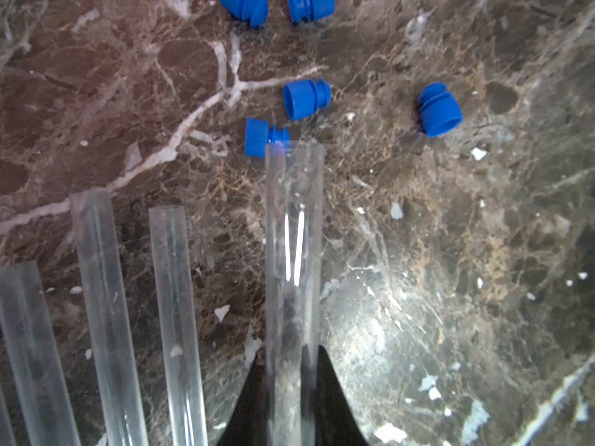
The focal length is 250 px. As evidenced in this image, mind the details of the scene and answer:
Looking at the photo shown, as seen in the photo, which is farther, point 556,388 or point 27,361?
point 556,388

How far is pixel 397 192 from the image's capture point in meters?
0.129

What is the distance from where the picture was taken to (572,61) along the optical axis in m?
0.137

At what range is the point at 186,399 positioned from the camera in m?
0.120

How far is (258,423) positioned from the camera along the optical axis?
2.39 inches

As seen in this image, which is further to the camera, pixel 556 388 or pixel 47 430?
pixel 556 388

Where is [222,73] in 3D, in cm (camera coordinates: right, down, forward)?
(-3.8, -7.0, 12.2)

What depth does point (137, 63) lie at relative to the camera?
11.9cm

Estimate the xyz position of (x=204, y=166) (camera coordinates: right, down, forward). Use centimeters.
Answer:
(-4.6, -2.6, 12.1)

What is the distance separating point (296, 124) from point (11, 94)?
14.1 cm

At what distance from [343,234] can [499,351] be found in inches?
3.81

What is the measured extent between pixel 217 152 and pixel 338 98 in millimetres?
66

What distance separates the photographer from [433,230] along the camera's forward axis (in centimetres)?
13.0

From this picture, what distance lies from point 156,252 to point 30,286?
0.060m

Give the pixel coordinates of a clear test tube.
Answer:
(293,251)

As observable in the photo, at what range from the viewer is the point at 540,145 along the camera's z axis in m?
0.135

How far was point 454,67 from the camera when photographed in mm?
132
